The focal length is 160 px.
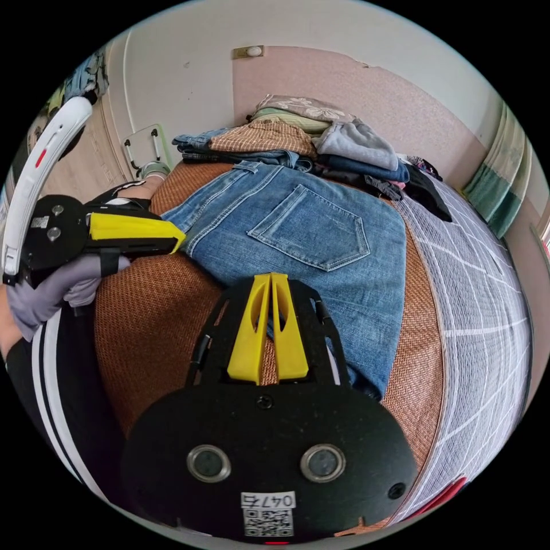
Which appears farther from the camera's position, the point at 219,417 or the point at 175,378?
the point at 175,378

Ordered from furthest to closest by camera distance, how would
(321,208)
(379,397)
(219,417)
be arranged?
(321,208)
(379,397)
(219,417)

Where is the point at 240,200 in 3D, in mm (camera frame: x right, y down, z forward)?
(-68, -146, 272)

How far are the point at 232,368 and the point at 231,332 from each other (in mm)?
18

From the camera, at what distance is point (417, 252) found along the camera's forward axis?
283 millimetres

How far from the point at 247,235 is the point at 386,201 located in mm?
430

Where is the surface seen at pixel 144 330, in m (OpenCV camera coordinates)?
(-0.197, 0.075, 0.185)

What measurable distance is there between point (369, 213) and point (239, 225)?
25.6cm

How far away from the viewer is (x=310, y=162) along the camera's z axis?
39.9 centimetres

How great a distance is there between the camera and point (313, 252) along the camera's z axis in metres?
0.237

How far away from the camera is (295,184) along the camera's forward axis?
306 millimetres

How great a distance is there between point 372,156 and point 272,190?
1.039ft

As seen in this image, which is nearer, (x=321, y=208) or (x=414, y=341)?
(x=414, y=341)

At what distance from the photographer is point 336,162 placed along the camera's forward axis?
374mm

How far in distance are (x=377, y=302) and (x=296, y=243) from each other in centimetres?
14.7

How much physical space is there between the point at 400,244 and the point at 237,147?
0.489 metres

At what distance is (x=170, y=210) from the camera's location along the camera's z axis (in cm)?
25.6

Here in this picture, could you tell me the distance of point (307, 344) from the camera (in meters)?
0.071

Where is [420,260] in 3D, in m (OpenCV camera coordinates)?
(0.318, -0.044, 0.272)

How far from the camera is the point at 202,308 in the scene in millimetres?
210

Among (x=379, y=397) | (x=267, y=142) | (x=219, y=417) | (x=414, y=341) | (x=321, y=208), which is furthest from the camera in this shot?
(x=267, y=142)

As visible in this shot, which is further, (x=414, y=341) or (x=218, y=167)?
(x=218, y=167)

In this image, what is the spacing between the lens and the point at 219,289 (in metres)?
0.227
